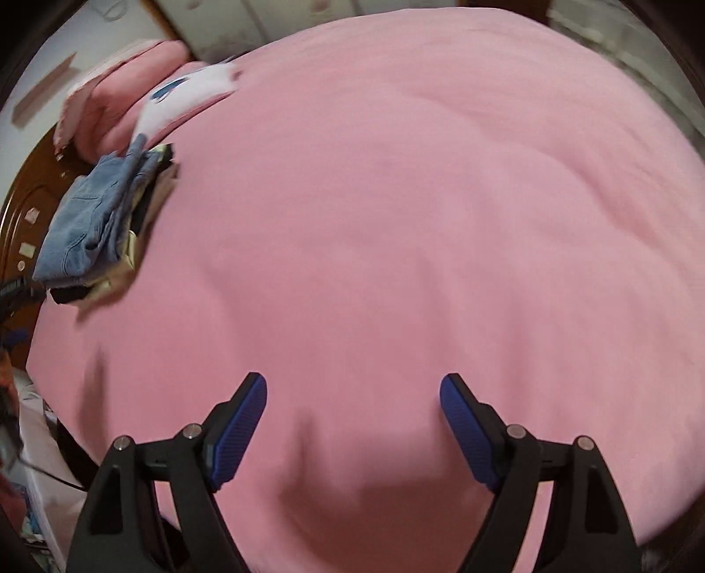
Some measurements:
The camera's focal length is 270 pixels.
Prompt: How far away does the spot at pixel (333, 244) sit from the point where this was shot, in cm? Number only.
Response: 20.7

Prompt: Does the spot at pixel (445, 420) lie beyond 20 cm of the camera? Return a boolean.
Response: false

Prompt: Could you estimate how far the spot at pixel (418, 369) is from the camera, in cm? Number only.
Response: 15.7

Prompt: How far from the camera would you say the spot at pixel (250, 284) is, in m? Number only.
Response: 0.216

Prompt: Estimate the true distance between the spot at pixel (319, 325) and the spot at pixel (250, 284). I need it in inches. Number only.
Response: 3.0

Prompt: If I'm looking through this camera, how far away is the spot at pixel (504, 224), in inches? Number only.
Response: 6.8

